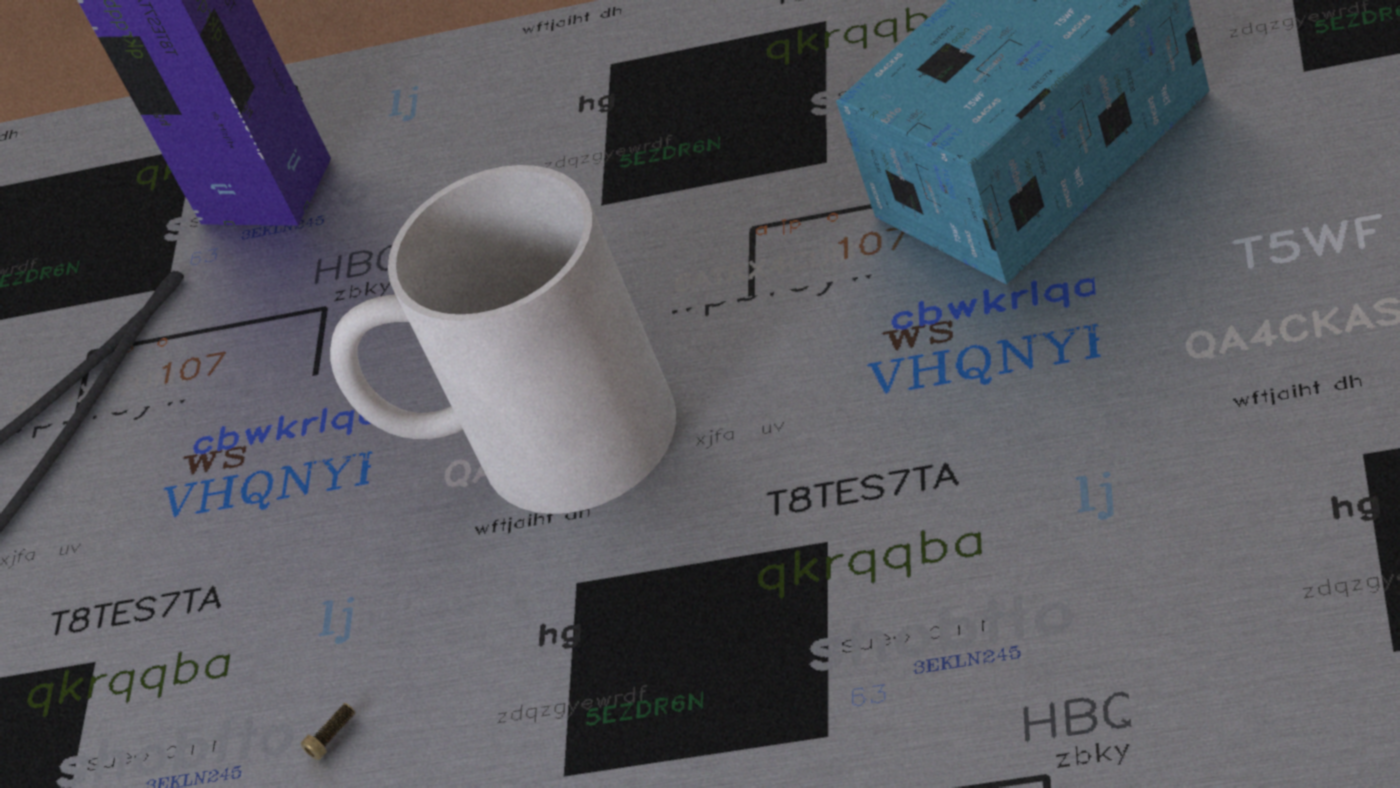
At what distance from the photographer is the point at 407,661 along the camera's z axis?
45.80 inches

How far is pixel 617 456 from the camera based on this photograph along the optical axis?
1177 millimetres

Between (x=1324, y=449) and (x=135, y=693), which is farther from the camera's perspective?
(x=135, y=693)

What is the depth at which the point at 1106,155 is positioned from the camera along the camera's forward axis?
3.987 feet

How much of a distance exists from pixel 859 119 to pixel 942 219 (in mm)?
49

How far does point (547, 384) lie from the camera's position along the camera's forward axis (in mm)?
1142

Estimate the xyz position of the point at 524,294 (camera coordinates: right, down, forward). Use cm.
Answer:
(-6.6, -3.7, 120.9)

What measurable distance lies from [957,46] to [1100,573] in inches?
8.75

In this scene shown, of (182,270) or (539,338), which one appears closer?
(539,338)

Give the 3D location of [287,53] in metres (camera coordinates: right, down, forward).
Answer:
(-0.367, -0.303, 2.856)

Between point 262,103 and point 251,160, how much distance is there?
0.024m

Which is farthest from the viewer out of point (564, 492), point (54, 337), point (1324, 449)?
point (54, 337)

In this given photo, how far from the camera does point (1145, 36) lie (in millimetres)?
1202

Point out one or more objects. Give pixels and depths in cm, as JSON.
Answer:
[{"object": "bolt", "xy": [327, 732], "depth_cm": 114.2}, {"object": "box", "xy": [1017, 118], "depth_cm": 117.0}]

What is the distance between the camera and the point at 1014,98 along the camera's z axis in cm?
117.8

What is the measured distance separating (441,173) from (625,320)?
210 mm

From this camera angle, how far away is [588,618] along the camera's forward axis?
3.782 feet

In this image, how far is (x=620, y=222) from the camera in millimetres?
1290
